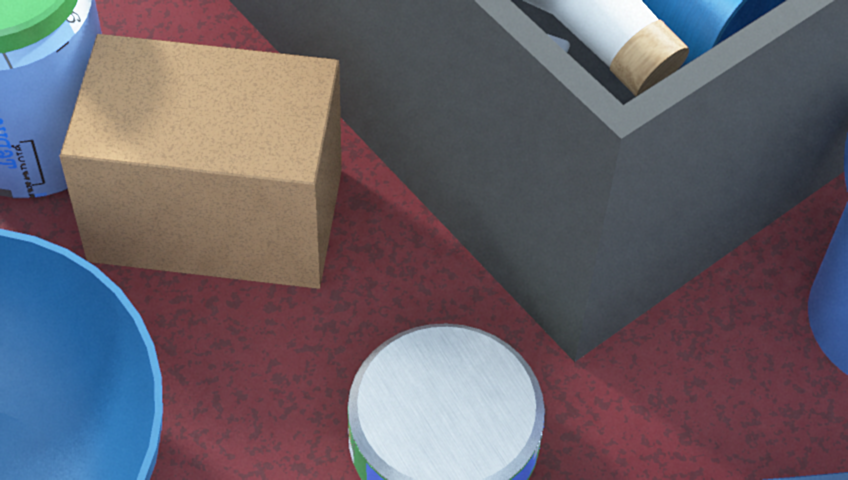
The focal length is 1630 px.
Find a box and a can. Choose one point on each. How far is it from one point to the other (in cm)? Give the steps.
Box: at (205, 160), depth ≈ 71.1 cm
Can: at (445, 408), depth ≈ 70.3 cm
Gap across the image ≈ 14.9 cm
Depth gap = 71.1 − 70.3 = 0.8 cm
Straight-line distance = √(gap across the image² + depth gap²) = √(14.9² + 0.8²) = 14.9 cm
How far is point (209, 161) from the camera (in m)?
0.710
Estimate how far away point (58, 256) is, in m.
0.703
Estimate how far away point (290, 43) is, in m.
0.837
